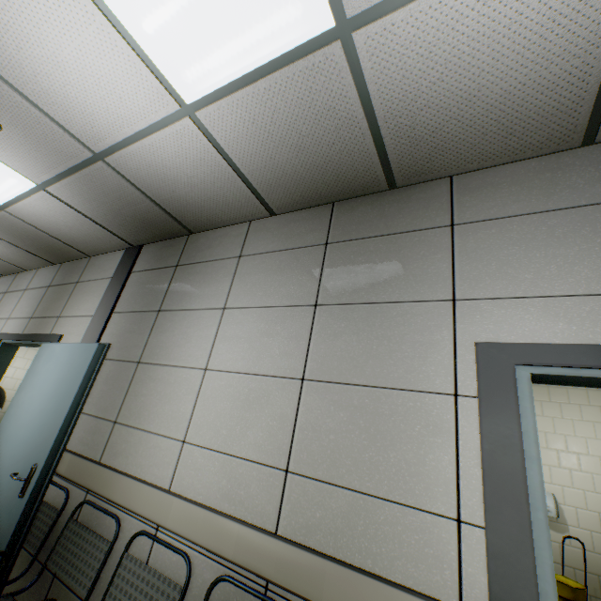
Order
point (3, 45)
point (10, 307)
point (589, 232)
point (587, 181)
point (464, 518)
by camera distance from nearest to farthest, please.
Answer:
point (464, 518)
point (589, 232)
point (587, 181)
point (3, 45)
point (10, 307)

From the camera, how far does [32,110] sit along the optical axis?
6.61 feet

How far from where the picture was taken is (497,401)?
1292 millimetres

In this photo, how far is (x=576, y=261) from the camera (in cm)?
140

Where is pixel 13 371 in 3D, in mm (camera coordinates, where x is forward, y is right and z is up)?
(7082, -6761, -1671)

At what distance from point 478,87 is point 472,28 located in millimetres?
259

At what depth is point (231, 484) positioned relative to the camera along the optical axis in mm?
1722

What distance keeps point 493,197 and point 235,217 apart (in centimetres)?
196

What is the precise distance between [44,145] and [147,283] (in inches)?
52.9

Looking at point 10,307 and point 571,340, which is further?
point 10,307

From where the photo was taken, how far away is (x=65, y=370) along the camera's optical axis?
276 centimetres

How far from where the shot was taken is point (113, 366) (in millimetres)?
2754

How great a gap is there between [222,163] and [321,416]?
1819mm

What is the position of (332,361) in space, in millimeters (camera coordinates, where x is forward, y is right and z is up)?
(1757, 189, -354)

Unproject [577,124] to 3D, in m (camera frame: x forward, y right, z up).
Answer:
(1.50, 1.38, 0.88)

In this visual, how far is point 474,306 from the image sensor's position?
1521 mm

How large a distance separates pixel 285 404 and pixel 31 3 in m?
2.39

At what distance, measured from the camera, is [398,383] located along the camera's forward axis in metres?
1.53

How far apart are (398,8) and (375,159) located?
28.6 inches

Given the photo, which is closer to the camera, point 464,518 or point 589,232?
point 464,518

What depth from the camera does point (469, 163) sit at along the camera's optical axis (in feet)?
5.92

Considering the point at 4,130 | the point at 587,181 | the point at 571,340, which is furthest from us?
the point at 4,130

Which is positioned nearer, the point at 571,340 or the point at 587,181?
the point at 571,340
